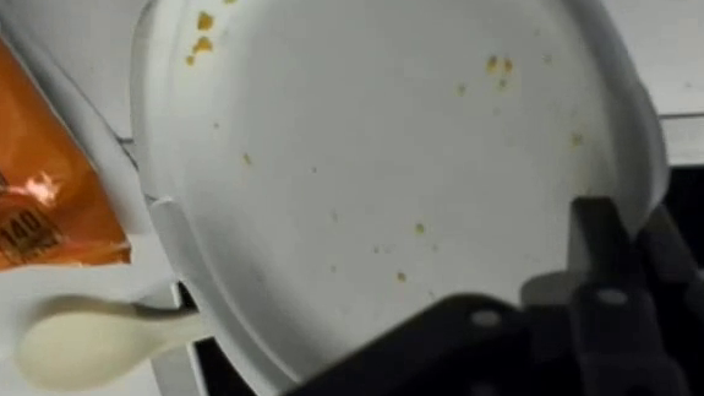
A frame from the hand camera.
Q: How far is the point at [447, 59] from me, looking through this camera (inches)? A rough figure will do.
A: Approximately 7 inches.
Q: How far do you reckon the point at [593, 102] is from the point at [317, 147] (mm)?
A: Just about 73 millimeters.
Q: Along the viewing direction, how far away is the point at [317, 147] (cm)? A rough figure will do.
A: Its depth is about 21 centimeters.
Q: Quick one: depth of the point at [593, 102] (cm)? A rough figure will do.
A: Somewhere near 16 centimeters.
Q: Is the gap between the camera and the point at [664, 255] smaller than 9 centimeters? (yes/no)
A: No.
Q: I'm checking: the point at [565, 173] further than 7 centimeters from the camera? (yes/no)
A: Yes.
